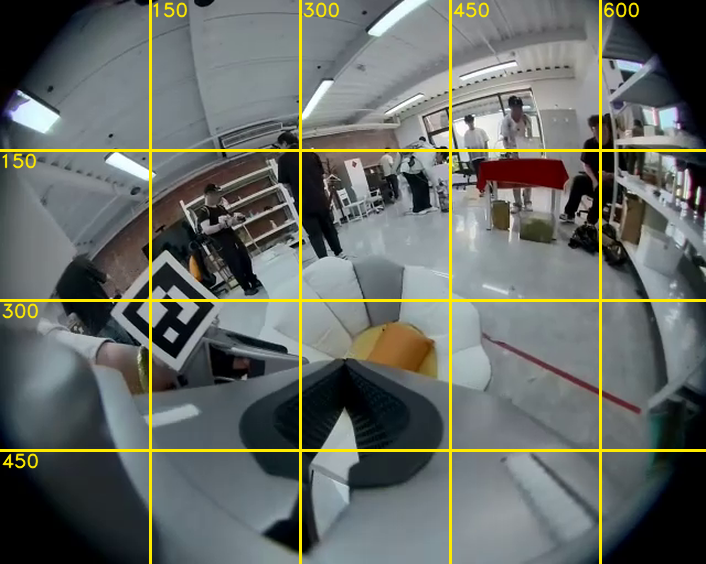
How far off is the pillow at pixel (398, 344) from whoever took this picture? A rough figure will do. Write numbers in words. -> fifty centimetres
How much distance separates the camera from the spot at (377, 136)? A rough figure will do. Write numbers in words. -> four hundred thirty-eight centimetres
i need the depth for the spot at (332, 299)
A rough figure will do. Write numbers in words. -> sixty-eight centimetres
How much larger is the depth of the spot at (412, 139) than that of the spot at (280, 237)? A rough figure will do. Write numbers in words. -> seventy-seven centimetres
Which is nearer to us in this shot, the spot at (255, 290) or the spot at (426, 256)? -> the spot at (426, 256)
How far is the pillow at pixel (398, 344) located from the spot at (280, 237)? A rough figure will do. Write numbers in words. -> three hundred seventy-three centimetres
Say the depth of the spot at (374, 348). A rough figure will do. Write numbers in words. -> fifty-three centimetres
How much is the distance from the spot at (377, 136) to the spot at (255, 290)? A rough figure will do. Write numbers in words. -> five hundred seventy-two centimetres
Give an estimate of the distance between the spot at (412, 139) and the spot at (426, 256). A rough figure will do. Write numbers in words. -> five hundred thirty-five centimetres
